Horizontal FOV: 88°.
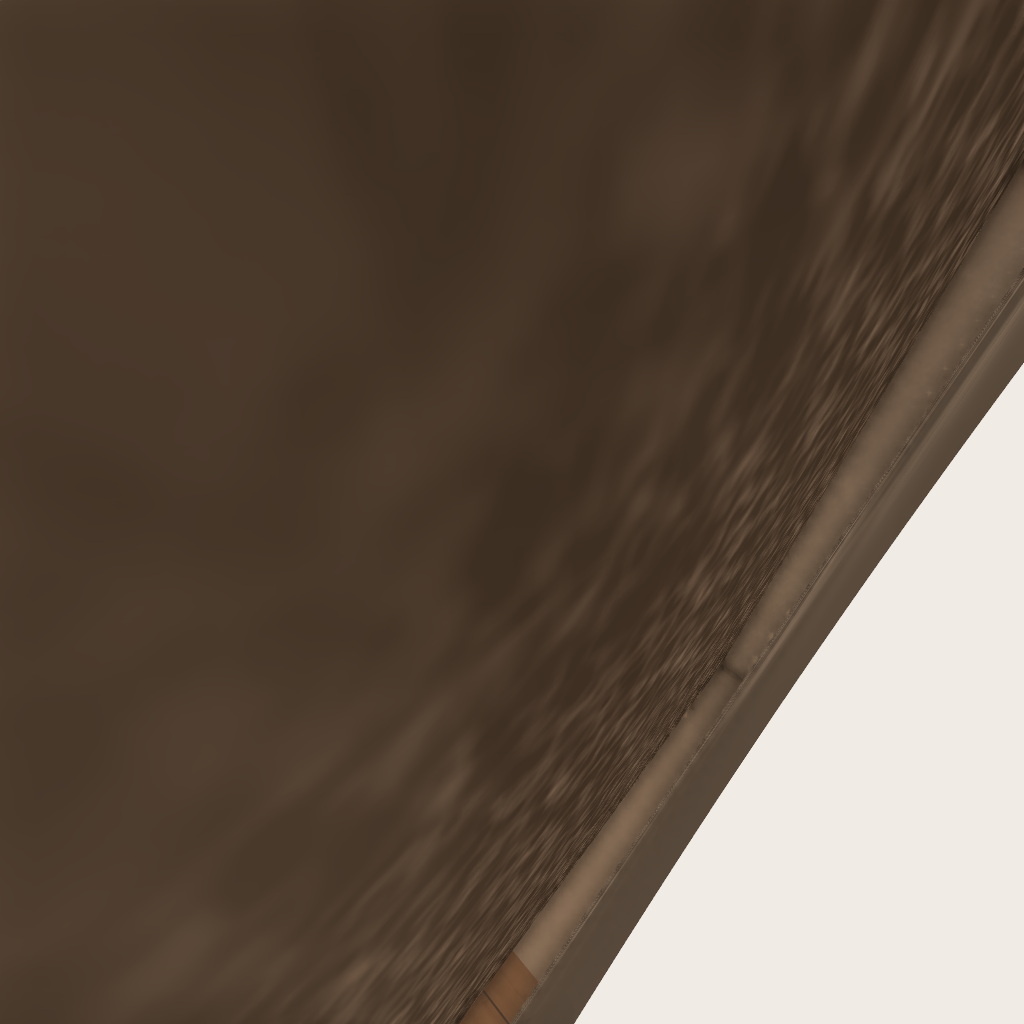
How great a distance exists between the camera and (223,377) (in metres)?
0.099

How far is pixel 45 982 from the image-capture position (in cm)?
14.6

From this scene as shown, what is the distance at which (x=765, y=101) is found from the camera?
0.194 meters

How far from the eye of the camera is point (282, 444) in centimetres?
11.6

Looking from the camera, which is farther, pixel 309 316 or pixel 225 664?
pixel 225 664

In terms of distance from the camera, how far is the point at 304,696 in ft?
0.552

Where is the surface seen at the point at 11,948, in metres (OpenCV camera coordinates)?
(-0.124, 0.108, 0.131)

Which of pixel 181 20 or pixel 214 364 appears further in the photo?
pixel 214 364

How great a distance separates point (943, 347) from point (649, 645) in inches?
45.15

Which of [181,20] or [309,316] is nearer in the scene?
[181,20]

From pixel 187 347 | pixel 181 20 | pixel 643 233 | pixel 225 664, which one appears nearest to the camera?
pixel 181 20

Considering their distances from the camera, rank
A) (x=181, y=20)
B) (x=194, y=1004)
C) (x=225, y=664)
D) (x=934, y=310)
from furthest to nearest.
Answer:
(x=934, y=310), (x=194, y=1004), (x=225, y=664), (x=181, y=20)

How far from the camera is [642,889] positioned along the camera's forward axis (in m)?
0.022

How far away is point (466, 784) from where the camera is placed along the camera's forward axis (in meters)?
0.350

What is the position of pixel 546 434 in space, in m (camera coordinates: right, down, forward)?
(0.013, -0.029, 0.198)

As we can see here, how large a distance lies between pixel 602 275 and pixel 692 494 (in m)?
0.267

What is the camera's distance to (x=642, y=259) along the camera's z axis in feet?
0.611

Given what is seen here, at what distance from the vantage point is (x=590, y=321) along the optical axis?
0.596 ft

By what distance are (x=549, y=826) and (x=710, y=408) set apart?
2.232 ft

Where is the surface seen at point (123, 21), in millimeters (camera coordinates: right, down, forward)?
(-49, -62, 67)

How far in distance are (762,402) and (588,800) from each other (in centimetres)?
84.7

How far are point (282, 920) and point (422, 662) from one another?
0.145 m

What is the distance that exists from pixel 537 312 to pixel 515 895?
3.320 ft
